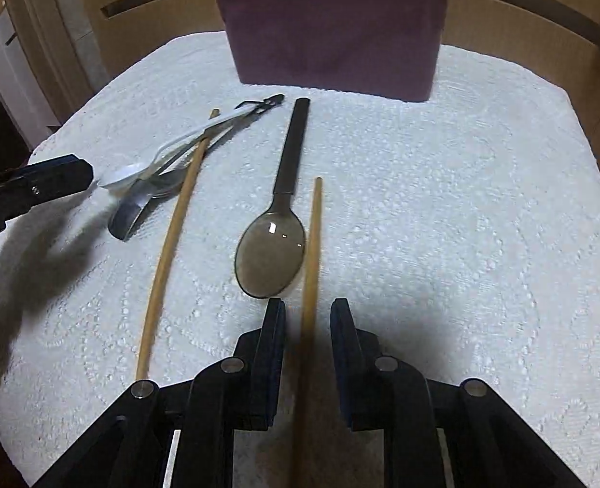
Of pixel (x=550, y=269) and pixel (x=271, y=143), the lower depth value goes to pixel (x=550, y=269).
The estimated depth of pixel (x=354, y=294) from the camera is 132 millimeters.
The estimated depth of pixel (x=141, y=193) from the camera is 176 millimeters.
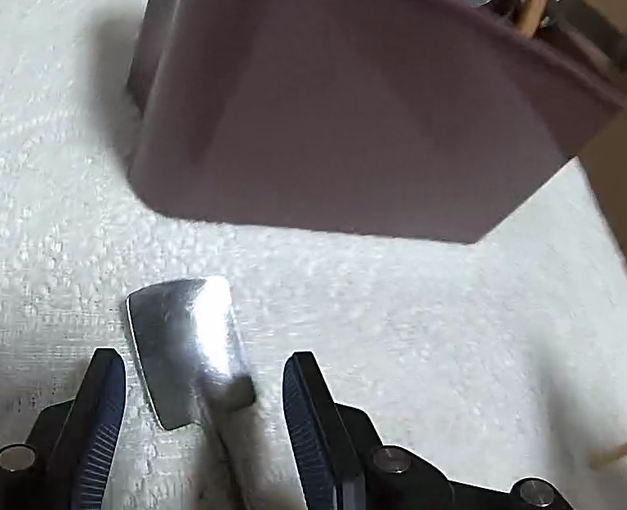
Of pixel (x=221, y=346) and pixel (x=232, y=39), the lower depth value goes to pixel (x=232, y=39).
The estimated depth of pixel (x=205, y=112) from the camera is 131 millimeters.
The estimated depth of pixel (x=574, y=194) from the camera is 347 millimeters.
